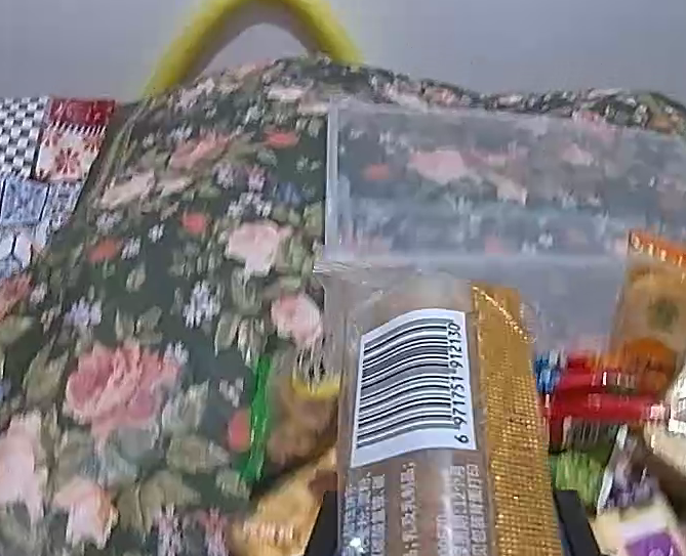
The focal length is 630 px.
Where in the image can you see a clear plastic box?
(517, 201)

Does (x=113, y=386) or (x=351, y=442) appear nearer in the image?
(x=351, y=442)

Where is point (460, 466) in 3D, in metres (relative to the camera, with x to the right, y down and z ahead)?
(0.018, 0.029, 0.094)

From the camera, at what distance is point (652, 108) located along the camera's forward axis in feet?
2.212

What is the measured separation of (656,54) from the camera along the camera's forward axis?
1498 millimetres

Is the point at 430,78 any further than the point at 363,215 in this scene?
Yes

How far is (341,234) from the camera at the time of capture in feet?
0.984

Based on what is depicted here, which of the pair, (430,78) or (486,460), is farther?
(430,78)

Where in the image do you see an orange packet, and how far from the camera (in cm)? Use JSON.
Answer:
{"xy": [666, 293], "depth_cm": 27.0}

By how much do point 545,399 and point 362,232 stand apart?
8.21 inches

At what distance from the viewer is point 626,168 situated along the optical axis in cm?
42.7

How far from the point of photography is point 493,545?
8.5 centimetres

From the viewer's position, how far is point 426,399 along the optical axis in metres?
0.105

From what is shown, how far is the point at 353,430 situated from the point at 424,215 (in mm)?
337

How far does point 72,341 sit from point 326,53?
4.139 feet

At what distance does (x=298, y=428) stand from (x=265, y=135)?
31.7 centimetres

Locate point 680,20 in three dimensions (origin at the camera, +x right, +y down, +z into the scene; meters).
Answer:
(0.868, -0.728, 1.430)

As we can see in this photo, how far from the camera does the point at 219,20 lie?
1.373m

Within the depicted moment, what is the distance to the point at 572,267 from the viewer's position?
0.946 ft

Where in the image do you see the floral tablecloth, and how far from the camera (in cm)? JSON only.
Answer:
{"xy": [66, 405], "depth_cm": 30.7}
